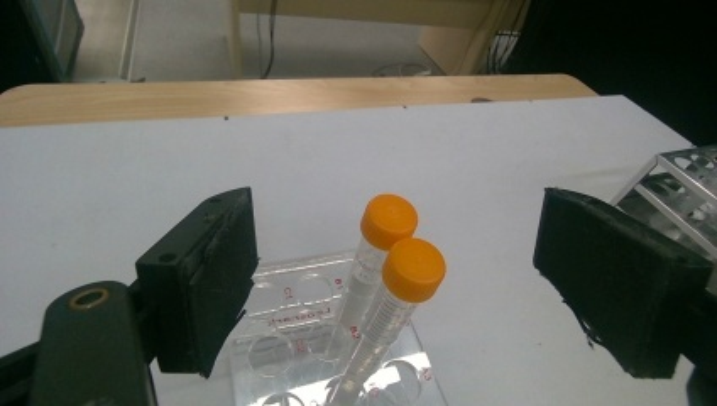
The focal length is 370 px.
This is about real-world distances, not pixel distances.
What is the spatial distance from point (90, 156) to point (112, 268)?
11.3 cm

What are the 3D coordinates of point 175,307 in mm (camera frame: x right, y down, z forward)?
(-33, 19, 66)

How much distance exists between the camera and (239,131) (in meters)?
0.34

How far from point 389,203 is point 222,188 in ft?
0.63

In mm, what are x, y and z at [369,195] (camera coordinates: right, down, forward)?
(11, -6, 316)

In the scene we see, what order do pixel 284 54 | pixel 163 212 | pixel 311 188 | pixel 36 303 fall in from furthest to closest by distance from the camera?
pixel 284 54
pixel 311 188
pixel 163 212
pixel 36 303

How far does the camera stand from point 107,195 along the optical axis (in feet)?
0.87

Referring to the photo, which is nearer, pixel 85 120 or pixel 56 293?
pixel 56 293

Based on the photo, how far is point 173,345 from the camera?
0.223 feet

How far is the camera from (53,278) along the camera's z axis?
0.715ft

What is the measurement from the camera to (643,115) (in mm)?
533

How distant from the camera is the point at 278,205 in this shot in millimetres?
290

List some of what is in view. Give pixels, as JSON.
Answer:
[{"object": "clear plastic rack", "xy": [291, 325]}]

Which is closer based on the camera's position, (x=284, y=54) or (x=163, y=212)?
(x=163, y=212)

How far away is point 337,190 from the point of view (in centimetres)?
31.4

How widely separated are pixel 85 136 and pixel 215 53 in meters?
1.70

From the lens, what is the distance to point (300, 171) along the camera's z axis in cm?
32.0

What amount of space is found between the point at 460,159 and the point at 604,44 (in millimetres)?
1067
